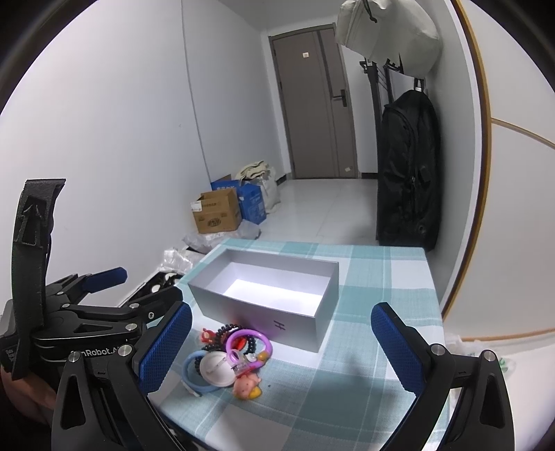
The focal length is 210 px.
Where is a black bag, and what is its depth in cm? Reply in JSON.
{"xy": [409, 180], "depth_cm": 41.1}
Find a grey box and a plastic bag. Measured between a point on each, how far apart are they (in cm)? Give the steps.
Grey box: pixel (286, 298), depth ≈ 30.7 cm
Plastic bag: pixel (203, 243), depth ≈ 122.0 cm
Difference in the image plane ≈ 48.3 cm
Depth difference = 122.0 - 30.7 = 91.3 cm
Straight-line distance = √(difference in the image plane² + depth difference²) = √(48.3² + 91.3²) = 103.3 cm
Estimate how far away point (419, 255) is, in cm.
33.3
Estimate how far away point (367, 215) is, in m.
1.50
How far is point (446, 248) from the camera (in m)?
0.39
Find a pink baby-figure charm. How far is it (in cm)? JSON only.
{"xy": [245, 387], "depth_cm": 17.2}
